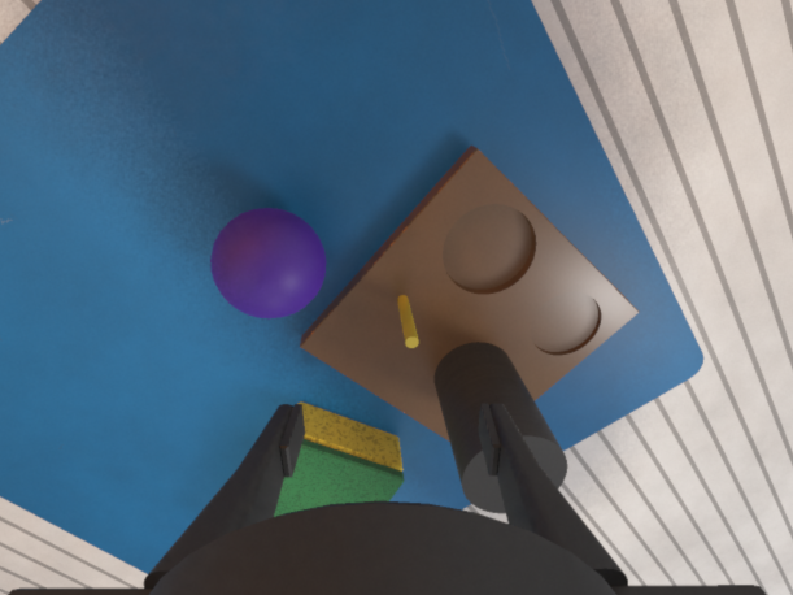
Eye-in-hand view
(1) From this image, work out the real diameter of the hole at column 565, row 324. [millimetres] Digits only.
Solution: 36
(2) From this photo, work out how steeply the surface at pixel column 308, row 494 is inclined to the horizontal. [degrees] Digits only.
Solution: 0
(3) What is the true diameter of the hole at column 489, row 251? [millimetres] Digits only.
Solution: 43
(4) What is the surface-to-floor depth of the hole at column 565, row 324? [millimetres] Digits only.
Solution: 3
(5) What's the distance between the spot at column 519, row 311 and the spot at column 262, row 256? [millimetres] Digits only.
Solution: 122
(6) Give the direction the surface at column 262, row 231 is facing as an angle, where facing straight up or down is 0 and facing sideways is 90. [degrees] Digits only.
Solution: 54
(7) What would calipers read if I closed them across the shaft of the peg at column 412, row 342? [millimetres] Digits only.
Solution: 5
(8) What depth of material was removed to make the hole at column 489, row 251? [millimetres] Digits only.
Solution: 6
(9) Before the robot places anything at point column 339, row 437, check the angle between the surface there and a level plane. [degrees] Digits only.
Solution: 90
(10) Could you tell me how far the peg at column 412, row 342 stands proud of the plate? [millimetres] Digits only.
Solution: 37
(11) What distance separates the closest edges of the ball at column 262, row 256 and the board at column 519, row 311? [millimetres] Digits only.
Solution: 15
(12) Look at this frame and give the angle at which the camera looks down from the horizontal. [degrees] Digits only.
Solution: 63
